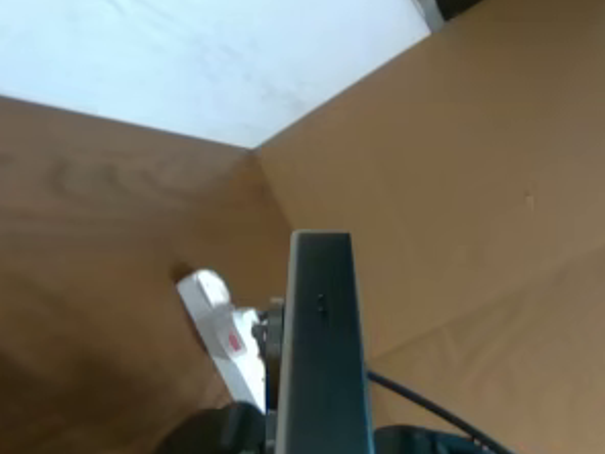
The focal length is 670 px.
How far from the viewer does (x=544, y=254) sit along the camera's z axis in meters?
0.98

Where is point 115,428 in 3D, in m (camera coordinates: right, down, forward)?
(-0.150, 0.162, 0.532)

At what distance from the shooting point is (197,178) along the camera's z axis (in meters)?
0.92

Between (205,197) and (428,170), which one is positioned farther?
(428,170)

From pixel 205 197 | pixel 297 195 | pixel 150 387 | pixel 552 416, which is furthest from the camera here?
pixel 297 195

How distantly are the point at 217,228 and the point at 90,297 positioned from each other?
1.048ft

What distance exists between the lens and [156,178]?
81.1cm

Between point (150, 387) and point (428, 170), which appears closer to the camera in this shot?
point (150, 387)

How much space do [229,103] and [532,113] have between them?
0.44 metres

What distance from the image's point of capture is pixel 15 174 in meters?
0.59

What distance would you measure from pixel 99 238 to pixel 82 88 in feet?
0.52

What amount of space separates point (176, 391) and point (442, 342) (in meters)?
0.54

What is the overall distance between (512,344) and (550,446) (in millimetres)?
163

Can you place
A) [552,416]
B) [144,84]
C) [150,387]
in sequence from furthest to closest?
[552,416] → [144,84] → [150,387]

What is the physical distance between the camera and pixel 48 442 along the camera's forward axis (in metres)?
0.47

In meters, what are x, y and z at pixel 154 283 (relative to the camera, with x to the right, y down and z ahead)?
(-0.152, 0.059, 0.692)

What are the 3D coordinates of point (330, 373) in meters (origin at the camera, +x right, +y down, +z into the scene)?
(0.004, 0.020, 0.091)

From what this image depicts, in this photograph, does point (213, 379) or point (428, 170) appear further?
point (428, 170)

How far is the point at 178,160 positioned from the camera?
35.31 inches

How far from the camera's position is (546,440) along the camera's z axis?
976 millimetres

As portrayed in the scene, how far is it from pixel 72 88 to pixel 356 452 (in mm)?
667

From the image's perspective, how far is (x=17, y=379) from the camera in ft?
1.55

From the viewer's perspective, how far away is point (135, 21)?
2.049 feet
